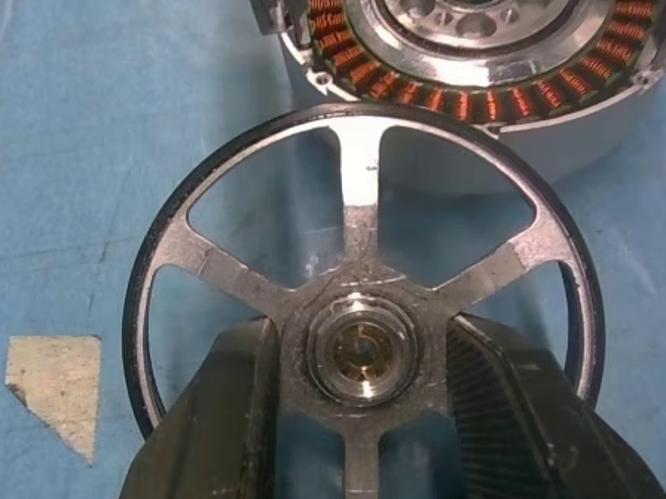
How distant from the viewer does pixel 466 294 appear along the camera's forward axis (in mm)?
104

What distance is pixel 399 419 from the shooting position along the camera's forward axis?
0.10 meters

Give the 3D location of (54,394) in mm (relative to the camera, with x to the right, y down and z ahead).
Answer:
(-66, 35, 134)

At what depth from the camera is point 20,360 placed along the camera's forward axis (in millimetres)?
138

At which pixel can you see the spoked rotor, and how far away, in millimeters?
(361, 351), 100 millimeters

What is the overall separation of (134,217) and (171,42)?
0.195 ft

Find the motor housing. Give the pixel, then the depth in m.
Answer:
(495,31), 0.130 m

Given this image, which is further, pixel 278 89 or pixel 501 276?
pixel 278 89

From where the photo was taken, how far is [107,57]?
17.5 centimetres

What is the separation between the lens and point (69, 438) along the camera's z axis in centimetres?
13.0

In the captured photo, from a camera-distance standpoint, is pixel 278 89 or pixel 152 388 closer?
pixel 152 388

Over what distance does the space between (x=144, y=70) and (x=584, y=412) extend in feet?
0.49

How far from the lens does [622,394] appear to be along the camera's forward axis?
4.92 inches

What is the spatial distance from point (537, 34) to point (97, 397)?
0.13 meters

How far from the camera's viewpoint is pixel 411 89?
12.8 cm

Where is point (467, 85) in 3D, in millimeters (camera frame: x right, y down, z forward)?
(28, -34, 126)

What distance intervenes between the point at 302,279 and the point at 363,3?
0.07 metres

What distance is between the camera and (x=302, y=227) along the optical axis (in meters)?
0.14

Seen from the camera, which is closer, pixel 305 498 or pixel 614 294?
pixel 305 498
